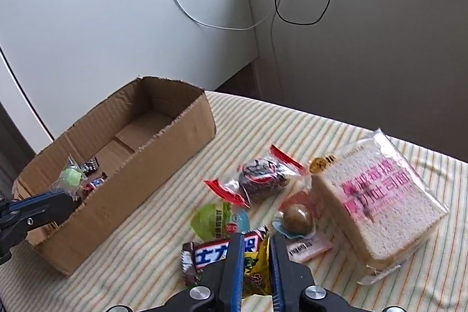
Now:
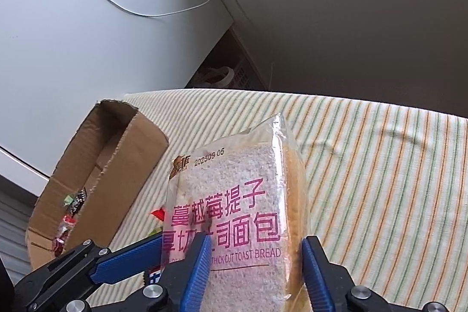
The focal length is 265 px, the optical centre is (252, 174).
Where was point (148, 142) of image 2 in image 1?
[203, 125]
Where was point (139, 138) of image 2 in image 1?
[198, 117]
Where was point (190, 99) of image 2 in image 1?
[239, 104]
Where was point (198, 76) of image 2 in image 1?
hidden
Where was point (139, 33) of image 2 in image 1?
[182, 33]
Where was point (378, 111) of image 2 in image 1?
[413, 149]
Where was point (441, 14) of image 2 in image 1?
[446, 94]
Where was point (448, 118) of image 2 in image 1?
[461, 163]
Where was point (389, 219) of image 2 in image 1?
hidden
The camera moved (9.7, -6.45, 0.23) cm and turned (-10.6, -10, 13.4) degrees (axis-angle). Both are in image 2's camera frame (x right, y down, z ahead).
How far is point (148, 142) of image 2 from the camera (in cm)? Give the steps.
Match in image 1: (203, 125)
Lens distortion: too large to triangulate
Depth ~ 29.1 cm
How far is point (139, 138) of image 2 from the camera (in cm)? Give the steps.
Match in image 1: (198, 117)
Lens distortion: too large to triangulate
Depth ~ 27.8 cm
